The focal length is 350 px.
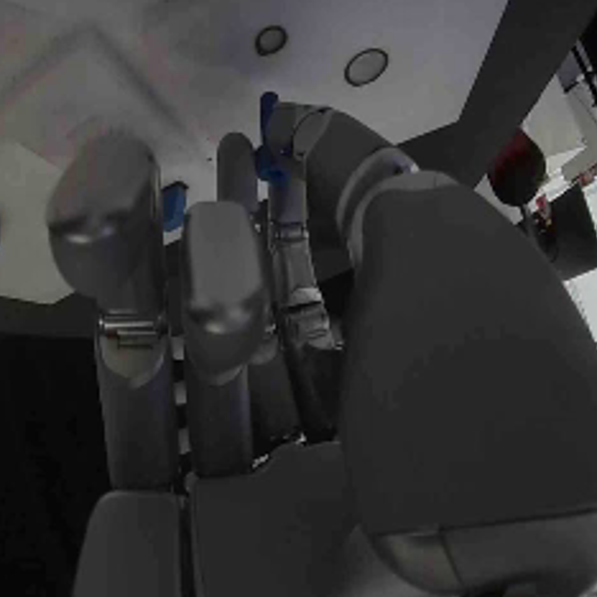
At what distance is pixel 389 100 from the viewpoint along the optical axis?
0.178 metres

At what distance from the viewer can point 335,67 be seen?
13.9 centimetres

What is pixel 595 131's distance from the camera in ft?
5.313

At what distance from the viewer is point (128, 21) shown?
9.3 centimetres

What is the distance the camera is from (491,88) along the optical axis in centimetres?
20.0

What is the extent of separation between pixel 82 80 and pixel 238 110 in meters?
0.069

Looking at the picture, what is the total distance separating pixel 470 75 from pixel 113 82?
19.5 cm

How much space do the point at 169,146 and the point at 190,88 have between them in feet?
0.120

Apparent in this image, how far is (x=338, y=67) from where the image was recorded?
13.9cm

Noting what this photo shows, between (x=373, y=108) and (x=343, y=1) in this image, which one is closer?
(x=343, y=1)

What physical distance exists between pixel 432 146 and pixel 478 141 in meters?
0.064

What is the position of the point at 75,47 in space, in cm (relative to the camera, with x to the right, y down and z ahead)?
(-7.9, -6.3, 9.2)

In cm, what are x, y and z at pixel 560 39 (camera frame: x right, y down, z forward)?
(17.7, -14.0, 16.0)

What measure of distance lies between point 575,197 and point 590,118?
1.041m

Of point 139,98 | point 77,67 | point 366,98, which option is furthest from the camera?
point 366,98

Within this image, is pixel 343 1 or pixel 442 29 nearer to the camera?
pixel 343 1

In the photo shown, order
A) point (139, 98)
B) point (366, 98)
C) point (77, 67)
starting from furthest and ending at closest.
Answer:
point (366, 98), point (139, 98), point (77, 67)

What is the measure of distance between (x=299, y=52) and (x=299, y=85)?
0.064 feet

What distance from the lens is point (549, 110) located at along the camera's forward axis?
1267mm

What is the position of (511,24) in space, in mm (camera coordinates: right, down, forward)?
(118, -124, 142)

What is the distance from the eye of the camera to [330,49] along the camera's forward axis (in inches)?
5.04

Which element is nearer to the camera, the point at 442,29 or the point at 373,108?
the point at 442,29

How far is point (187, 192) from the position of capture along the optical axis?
0.198m
